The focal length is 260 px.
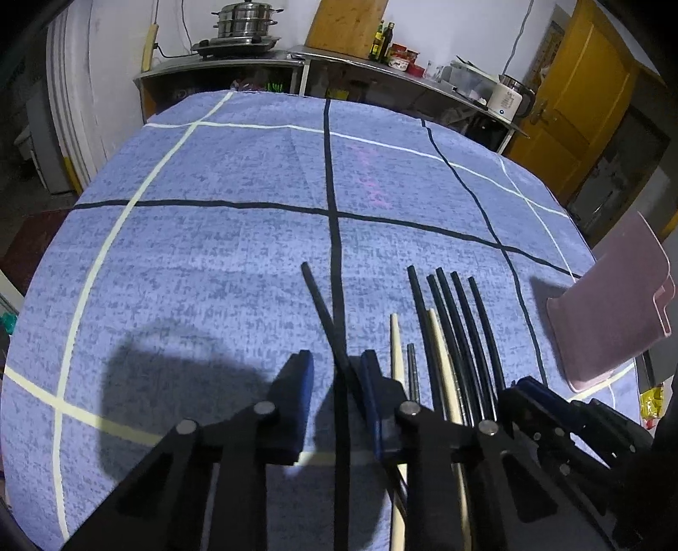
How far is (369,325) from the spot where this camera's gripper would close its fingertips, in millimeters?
28

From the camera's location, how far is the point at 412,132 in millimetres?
322

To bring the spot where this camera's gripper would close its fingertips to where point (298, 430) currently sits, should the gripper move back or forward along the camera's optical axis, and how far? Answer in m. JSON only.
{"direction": "back", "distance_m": 0.060}

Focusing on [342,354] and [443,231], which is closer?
[342,354]

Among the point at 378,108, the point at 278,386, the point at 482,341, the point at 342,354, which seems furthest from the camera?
the point at 378,108

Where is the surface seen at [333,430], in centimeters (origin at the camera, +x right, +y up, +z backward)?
(-0.1, -6.5, -10.9)

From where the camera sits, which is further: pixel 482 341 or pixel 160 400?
pixel 482 341

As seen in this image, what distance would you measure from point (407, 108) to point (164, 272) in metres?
1.518

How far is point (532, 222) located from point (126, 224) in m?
0.455

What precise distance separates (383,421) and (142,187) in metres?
0.236

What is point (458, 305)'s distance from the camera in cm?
16.6

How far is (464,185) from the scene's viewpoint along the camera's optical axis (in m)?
0.266

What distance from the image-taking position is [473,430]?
6.6 centimetres

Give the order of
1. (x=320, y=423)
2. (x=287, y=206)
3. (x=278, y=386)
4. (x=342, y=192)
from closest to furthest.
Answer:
1. (x=278, y=386)
2. (x=320, y=423)
3. (x=287, y=206)
4. (x=342, y=192)

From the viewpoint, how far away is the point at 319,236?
0.553 ft

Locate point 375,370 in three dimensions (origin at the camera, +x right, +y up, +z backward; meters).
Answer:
(0.016, -0.032, -0.101)

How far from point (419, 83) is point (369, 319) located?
1099 mm

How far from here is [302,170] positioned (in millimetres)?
208

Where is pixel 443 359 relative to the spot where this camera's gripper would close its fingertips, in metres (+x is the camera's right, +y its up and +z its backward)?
(0.063, -0.005, -0.008)

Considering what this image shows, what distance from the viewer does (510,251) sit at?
0.700ft

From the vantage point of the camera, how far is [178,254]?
0.453ft

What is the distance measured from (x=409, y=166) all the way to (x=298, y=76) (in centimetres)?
87.5

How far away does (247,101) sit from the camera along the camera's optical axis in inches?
11.44

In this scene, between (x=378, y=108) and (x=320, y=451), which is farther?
(x=378, y=108)

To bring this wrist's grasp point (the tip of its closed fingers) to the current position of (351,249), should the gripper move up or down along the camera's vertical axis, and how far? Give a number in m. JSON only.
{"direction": "up", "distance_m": 0.062}

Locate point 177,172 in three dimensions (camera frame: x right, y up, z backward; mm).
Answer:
(-136, 103, -179)
